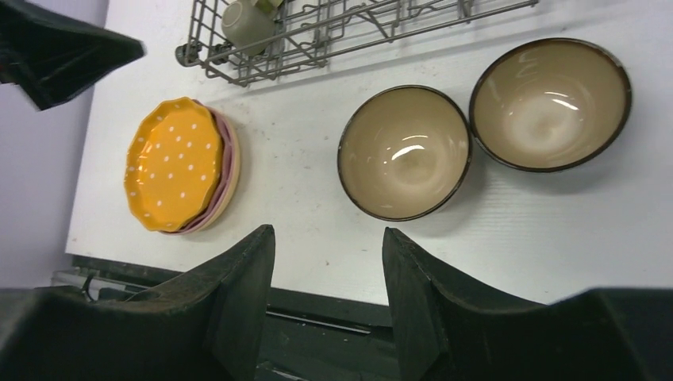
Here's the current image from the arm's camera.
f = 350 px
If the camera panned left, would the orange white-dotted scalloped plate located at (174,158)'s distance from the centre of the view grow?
no
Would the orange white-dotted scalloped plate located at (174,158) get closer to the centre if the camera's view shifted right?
no
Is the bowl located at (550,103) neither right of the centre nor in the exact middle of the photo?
no
